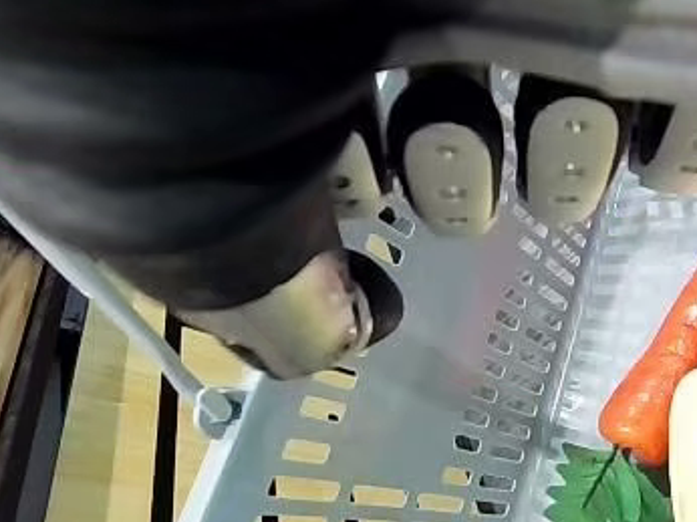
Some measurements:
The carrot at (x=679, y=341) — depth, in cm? The depth is 25.3 cm.
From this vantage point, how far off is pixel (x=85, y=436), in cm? The depth is 47.7 cm.
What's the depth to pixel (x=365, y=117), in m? About 0.080 m.
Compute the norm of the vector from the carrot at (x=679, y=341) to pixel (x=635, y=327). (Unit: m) Straight line: 0.040 m.
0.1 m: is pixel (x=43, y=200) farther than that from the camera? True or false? False.
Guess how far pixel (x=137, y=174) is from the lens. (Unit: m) Pixel (x=137, y=174) sits about 0.064 m away.
